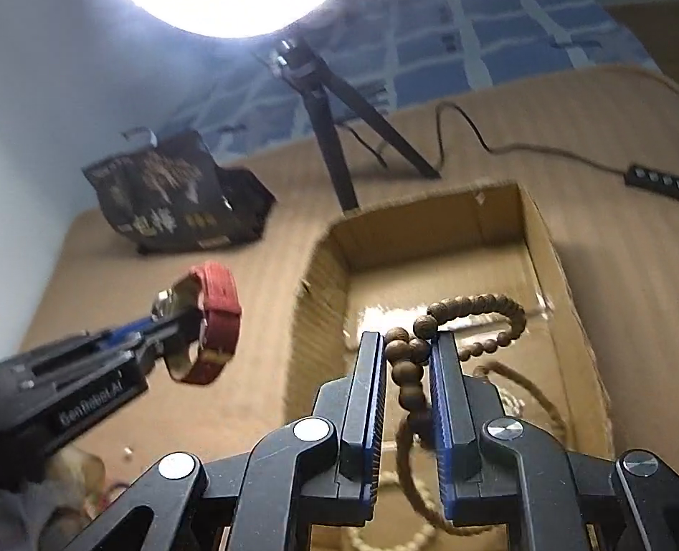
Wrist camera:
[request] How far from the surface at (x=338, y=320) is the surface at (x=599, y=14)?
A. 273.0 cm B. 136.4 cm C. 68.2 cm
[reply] C. 68.2 cm
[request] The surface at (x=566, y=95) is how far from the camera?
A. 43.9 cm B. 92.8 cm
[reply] A. 43.9 cm
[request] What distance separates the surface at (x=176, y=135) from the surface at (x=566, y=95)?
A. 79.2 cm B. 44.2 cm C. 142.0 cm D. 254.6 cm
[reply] B. 44.2 cm
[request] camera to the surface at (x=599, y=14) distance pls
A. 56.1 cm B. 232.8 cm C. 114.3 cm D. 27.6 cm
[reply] A. 56.1 cm
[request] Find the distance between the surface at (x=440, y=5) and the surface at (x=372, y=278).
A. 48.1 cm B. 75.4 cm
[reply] B. 75.4 cm
